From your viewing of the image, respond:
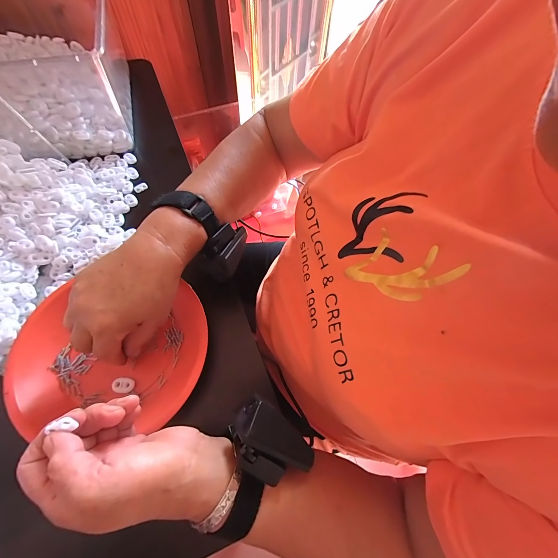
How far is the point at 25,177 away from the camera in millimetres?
354

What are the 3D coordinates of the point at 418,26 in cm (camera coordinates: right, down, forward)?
(8.9, -16.1, 17.7)

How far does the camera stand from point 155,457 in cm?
18.2

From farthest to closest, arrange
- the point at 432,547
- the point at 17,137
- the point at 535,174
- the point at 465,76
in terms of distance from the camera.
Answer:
the point at 17,137 → the point at 432,547 → the point at 465,76 → the point at 535,174

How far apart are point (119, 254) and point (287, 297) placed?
17.3 centimetres

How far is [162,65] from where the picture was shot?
71.6 cm

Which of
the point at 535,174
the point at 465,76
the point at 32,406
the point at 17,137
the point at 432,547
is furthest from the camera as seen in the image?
the point at 17,137

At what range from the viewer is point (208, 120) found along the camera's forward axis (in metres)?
0.86

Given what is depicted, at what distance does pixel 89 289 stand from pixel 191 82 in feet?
2.65

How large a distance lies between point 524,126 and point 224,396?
0.38 meters

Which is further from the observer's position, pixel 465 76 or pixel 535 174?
pixel 465 76

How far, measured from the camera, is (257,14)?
25.74 inches

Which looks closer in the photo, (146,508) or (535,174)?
(535,174)

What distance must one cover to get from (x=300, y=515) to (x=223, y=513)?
0.06 m

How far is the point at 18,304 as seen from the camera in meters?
0.31

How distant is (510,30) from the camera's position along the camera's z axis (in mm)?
144

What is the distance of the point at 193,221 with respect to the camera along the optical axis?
0.888 ft

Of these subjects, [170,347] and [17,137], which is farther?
[17,137]

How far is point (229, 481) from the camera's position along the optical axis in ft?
0.63

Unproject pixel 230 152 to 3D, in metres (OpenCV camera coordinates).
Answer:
(-0.055, -0.143, 0.312)

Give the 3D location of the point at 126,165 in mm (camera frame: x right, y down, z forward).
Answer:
(-239, -178, 434)

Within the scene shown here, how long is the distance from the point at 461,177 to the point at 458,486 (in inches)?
7.37

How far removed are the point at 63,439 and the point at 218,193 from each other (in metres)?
0.24
